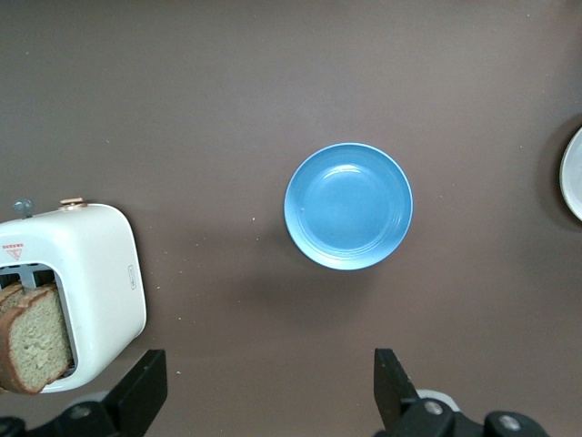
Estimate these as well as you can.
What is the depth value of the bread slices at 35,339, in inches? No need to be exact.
16 inches.
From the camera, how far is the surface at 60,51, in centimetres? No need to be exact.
53 centimetres.
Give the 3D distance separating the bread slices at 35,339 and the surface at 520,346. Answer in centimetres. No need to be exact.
73 centimetres.
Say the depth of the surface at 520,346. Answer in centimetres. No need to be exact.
61 centimetres.
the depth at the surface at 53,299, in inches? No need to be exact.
17 inches.
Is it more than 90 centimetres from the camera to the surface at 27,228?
No.
